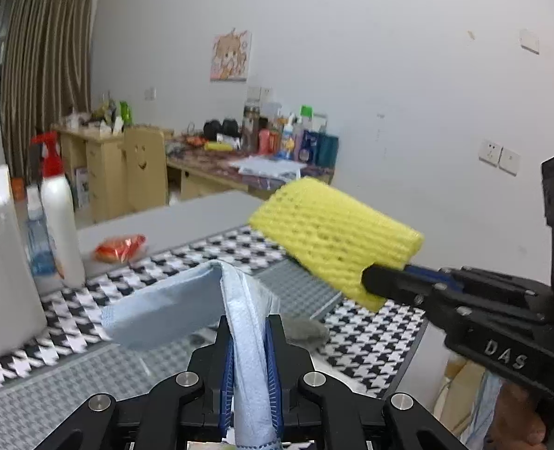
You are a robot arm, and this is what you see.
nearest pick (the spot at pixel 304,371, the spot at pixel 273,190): the spot at pixel 304,371
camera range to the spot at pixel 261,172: 958 mm
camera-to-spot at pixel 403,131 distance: 1054 mm
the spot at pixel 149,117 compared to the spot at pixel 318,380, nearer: the spot at pixel 318,380
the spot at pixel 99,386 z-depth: 192 mm
